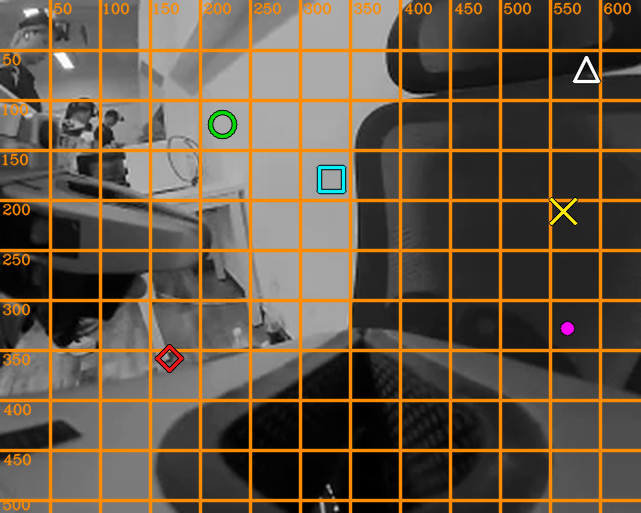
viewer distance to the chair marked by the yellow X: 278 millimetres
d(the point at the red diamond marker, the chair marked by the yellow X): 1654 millimetres
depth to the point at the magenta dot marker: 289 millimetres
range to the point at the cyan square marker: 805 millimetres
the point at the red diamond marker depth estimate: 1522 millimetres
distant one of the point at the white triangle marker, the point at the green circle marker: the point at the green circle marker
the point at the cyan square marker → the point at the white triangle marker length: 635 millimetres
